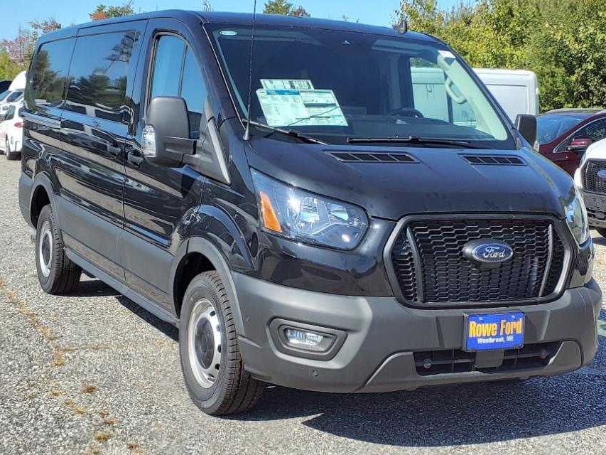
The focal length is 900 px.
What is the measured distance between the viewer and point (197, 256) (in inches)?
187

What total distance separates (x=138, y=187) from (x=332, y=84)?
4.41 ft

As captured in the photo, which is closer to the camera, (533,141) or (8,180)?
(533,141)

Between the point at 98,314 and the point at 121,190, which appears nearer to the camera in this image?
the point at 121,190

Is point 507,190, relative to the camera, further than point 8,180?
No

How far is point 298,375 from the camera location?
408cm

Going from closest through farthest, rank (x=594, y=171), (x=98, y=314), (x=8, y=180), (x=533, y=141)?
(x=533, y=141)
(x=98, y=314)
(x=594, y=171)
(x=8, y=180)

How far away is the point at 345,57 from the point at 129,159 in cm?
146

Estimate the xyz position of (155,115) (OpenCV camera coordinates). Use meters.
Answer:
(-0.76, -0.58, 4.65)

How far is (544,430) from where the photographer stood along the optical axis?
181 inches

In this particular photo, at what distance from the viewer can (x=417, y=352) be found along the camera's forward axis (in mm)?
4036

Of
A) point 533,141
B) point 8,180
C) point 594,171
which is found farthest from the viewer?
point 8,180

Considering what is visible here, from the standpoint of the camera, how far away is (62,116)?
22.8 feet

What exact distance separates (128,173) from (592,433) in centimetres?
308

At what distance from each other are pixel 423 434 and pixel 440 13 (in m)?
30.3

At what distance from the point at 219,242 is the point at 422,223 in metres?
1.01

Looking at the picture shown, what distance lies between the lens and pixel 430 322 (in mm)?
3998

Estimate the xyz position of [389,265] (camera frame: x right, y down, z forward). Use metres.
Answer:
(0.38, 0.17, 3.97)

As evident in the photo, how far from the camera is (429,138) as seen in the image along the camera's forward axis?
4861 mm

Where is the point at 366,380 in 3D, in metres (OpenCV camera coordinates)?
(0.29, 0.69, 4.02)

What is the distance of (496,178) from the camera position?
436 cm

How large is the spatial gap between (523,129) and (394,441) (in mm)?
2218

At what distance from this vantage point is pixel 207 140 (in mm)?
4658
